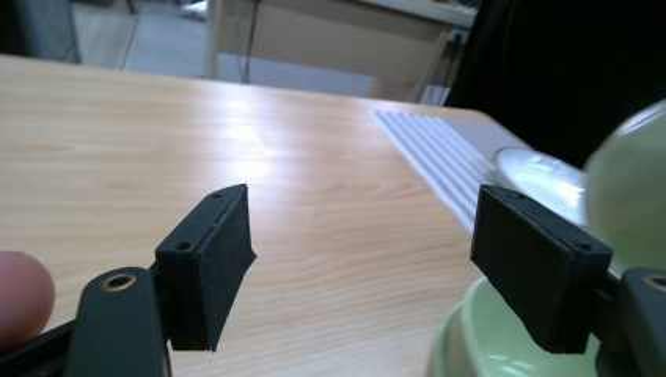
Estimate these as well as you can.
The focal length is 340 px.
measured depth of pixel [420, 209] ... 15 inches
which nearer pixel [204, 358] vs pixel [443, 98] ... Pixel [204, 358]
camera depth of pixel [266, 95] ... 20 inches
pixel [189, 38] range from camera ... 94 inches
Euclidean distance pixel [443, 98] to pixel [420, 209] ... 73 inches
proximity winner pixel [550, 175] vs pixel [120, 189] ... Pixel [120, 189]
